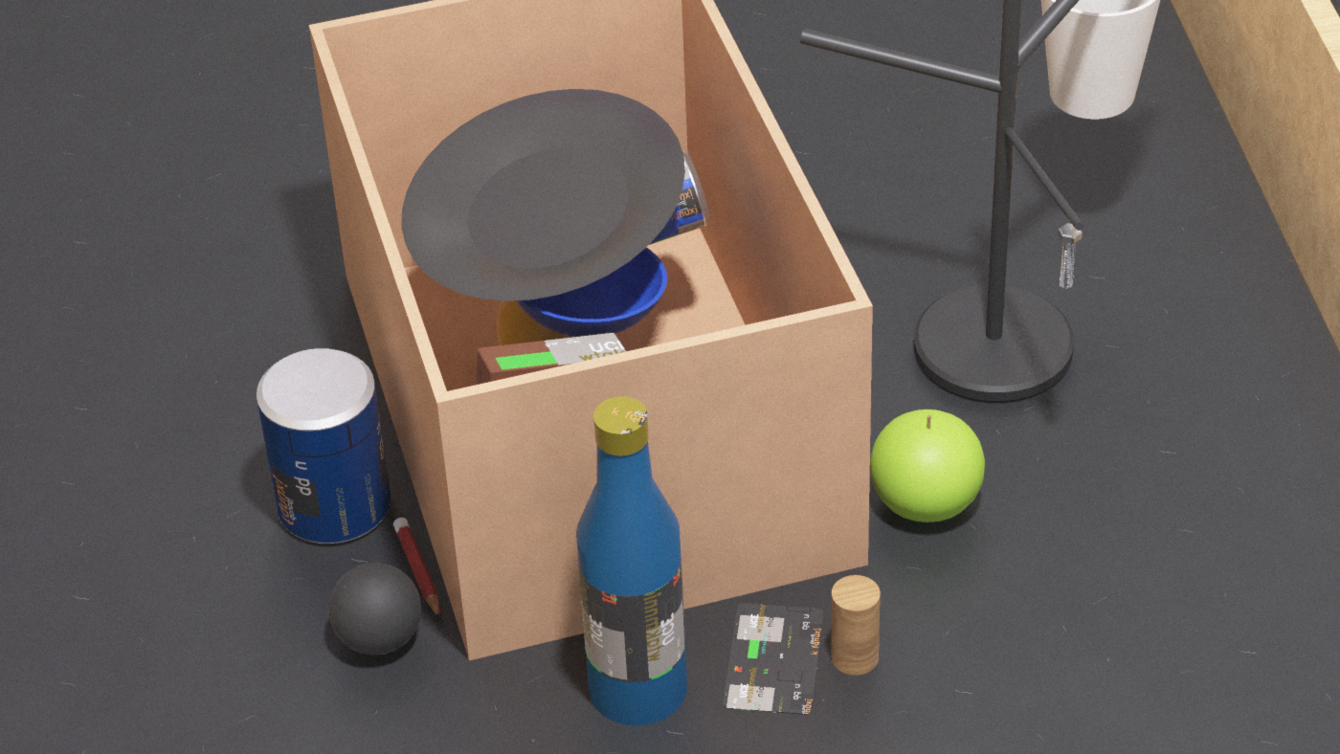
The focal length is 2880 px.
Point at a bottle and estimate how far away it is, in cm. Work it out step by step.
Location: (631, 576)
Edge pixels: (578, 564), (680, 557)
Span in pixels = √((680 - 578)² + (564 - 557)²) = 102 px
True span ≈ 5.9 cm
Depth = focal length · true span / span in pixels = 2880 · 5.9 / 102 = 166.6 cm
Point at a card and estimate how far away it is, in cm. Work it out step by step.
Location: (773, 658)
Edge pixels: (730, 653), (817, 664)
Span in pixels = √((817 - 730)² + (664 - 653)²) = 88 px
True span ≈ 5.4 cm
Depth = focal length · true span / span in pixels = 2880 · 5.4 / 88 = 176.7 cm
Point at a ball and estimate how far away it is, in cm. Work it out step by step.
Location: (374, 609)
Edge pixels: (366, 654), (384, 563)
Span in pixels = √((384 - 366)² + (654 - 563)²) = 93 px
True span ≈ 5.6 cm
Depth = focal length · true span / span in pixels = 2880 · 5.6 / 93 = 173.4 cm
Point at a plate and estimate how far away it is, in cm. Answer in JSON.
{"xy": [543, 194], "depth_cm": 187.0}
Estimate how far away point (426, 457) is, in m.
1.76
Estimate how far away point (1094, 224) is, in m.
2.06
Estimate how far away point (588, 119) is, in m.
1.90
